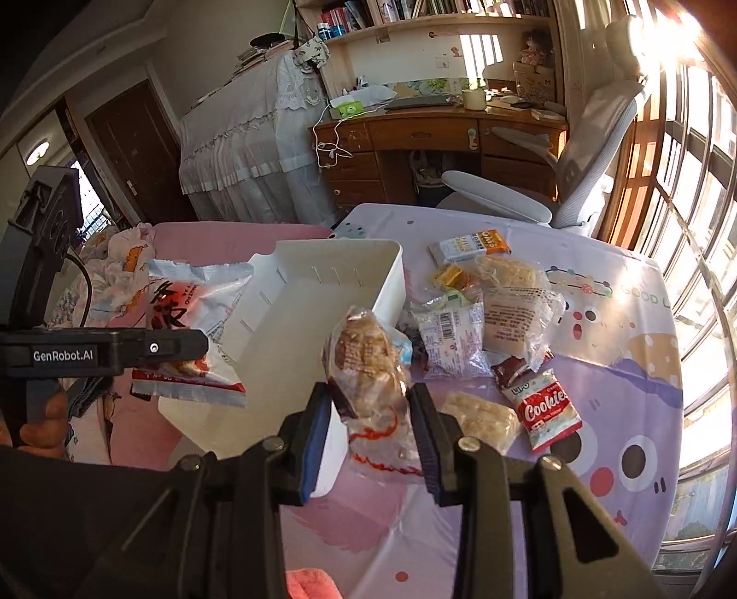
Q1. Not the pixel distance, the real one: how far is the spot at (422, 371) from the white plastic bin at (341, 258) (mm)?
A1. ~200 millimetres.

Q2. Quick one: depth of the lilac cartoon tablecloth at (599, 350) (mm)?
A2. ~272 millimetres.

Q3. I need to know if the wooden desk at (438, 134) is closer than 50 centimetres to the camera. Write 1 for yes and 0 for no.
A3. 0

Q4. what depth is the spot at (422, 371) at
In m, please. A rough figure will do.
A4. ~0.32 metres.

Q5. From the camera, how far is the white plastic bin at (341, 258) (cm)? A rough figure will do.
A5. ~41 centimetres.

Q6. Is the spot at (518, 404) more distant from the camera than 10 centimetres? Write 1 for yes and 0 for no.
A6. 1

